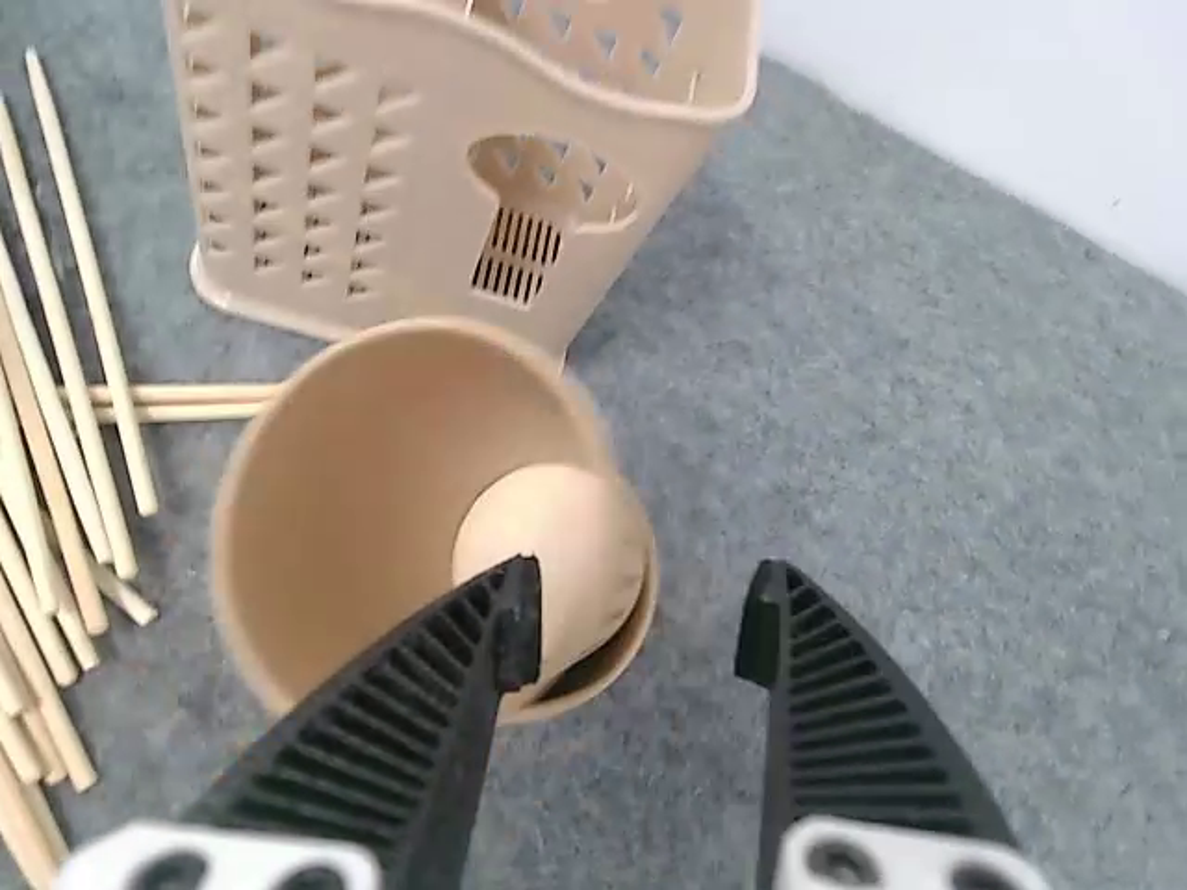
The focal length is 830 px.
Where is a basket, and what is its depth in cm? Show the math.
Pixel: (397, 158)
Edges: (190, 178), (689, 178)
Apparent span = 689 − 190 = 499 px
Physical span ≈ 14.7 cm
Distance = focal length × physical span / apparent span = 830 × 14.7 / 499 = 24.5 cm
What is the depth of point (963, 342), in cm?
45.1
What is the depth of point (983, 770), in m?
0.351
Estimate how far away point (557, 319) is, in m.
0.295
